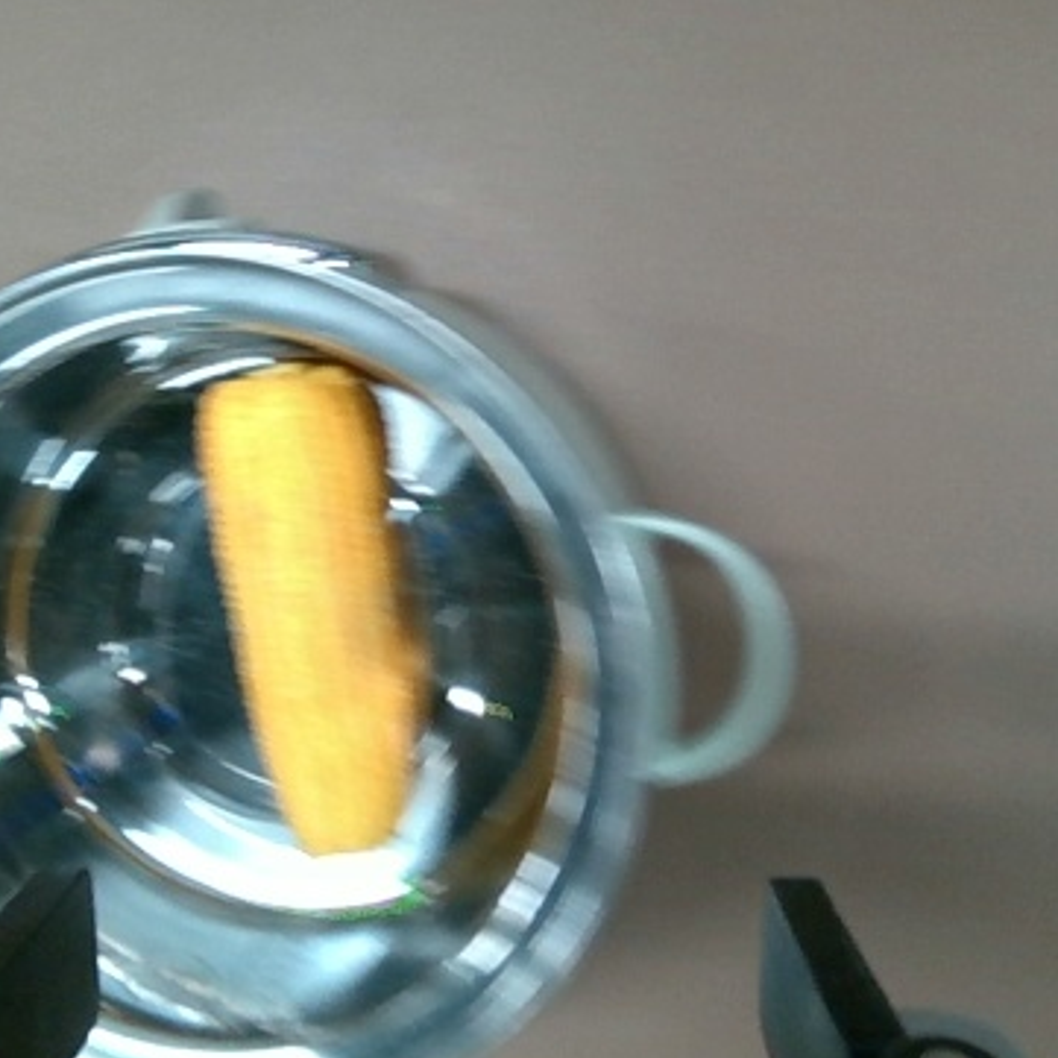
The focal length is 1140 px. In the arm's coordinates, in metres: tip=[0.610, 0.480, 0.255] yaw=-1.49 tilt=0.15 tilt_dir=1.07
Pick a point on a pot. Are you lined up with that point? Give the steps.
Pot: pixel (537, 959)
Spot straight below the gripper: (569, 627)
Error right in the picture: about 0.001 m
Error up in the picture: about -0.061 m
Picture right, in the arm's axes = (cos(yaw), sin(yaw)) = (cos(-1.49), sin(-1.49)) = (0.081, -0.997)
Picture up, in the arm's axes = (-sin(yaw), cos(yaw)) = (0.997, 0.081)
Move = error right * picture right + error up * picture up = 0.001 * (0.081, -0.997) + (-0.061) * (0.997, 0.081) = (-0.061, -0.006) m
Goal = tip + move = (0.610, 0.480) + (-0.061, -0.006) = (0.549, 0.474) m
Length of the move = sqrt((-0.061)^2 + (-0.006)^2) = 0.061 m
Lined up (within 0.02 m)? 0.061 >= 0.02, so no
